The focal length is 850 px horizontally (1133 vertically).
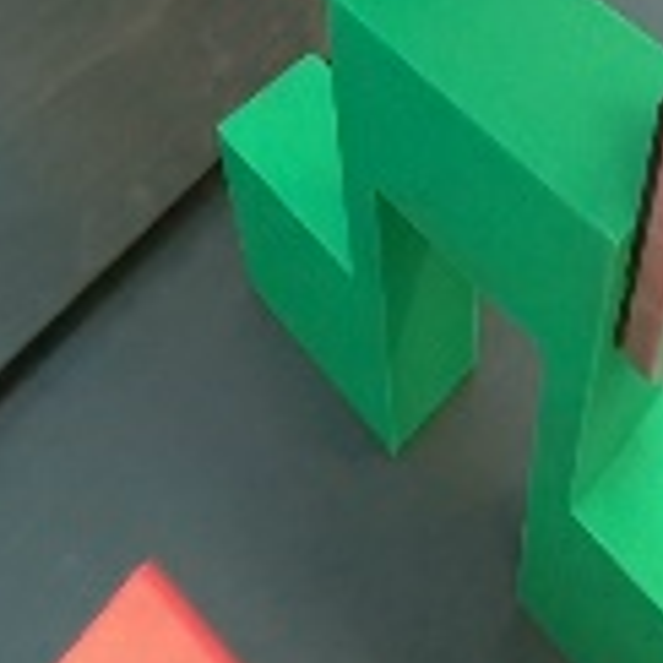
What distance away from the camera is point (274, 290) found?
23.8cm

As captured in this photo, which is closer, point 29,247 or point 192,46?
point 29,247

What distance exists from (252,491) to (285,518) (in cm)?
1.0

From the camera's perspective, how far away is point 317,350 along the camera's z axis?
0.752 feet

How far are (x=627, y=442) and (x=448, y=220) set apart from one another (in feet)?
0.177

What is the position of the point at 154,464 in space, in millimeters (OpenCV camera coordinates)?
(-44, 25, 223)

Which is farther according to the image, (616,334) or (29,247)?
(29,247)

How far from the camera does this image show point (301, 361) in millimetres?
233

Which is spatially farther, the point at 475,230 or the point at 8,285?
the point at 8,285

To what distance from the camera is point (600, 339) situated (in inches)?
5.20

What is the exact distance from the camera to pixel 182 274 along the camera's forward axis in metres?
0.252

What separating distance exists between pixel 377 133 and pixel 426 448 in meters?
0.077

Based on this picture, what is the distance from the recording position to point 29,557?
0.215m

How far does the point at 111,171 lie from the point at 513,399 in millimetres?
119

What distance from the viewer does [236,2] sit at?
260 mm

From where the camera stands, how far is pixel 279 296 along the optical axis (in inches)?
9.27

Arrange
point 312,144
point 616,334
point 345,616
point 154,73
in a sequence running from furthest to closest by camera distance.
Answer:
point 154,73, point 312,144, point 345,616, point 616,334

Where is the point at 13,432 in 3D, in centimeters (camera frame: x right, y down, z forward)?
(-8.1, 2.0, 23.3)

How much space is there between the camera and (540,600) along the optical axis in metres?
0.188

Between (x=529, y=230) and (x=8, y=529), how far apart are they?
14.7cm

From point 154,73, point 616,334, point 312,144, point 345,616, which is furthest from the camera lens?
point 154,73

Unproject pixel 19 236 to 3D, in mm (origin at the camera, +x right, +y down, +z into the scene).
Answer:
(-79, -18, 232)

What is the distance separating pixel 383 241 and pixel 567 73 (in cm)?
5.5
